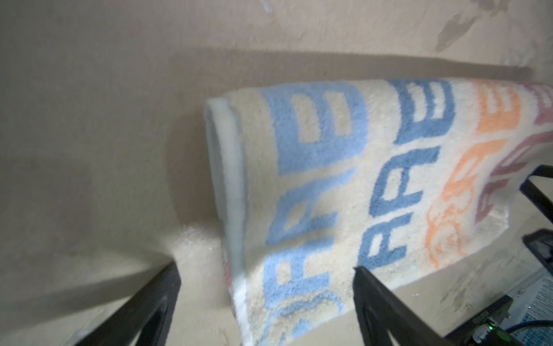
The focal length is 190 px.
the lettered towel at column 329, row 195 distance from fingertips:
4.9 cm.
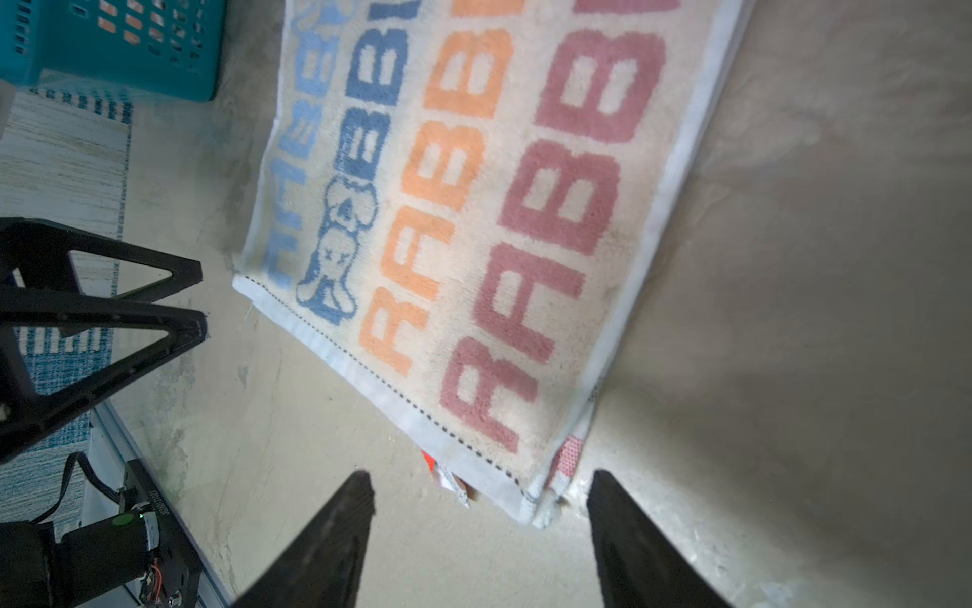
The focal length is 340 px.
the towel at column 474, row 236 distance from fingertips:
10.1 cm.
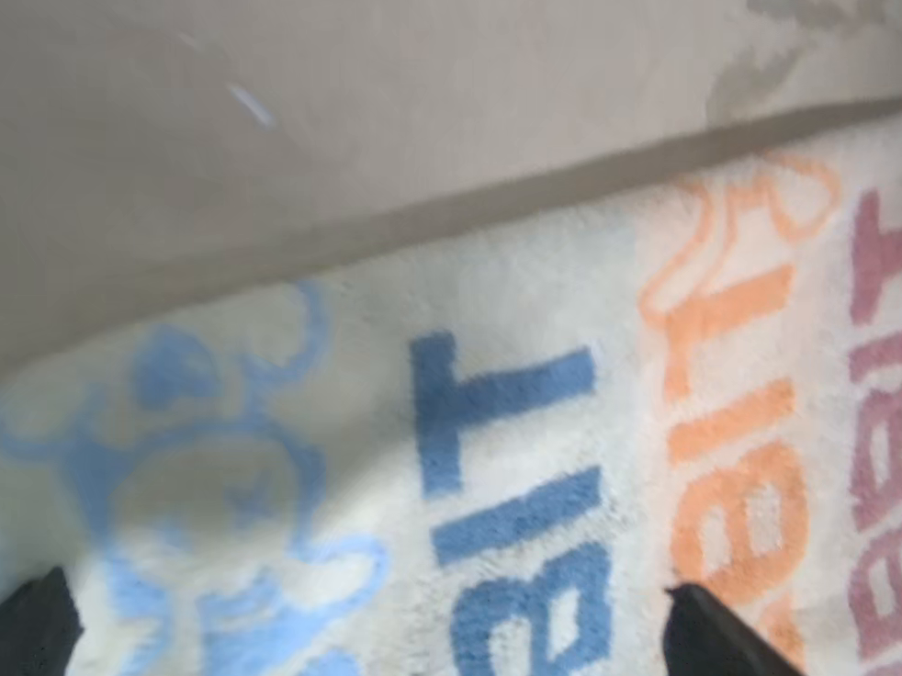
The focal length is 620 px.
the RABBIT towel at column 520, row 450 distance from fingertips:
5.8 cm.
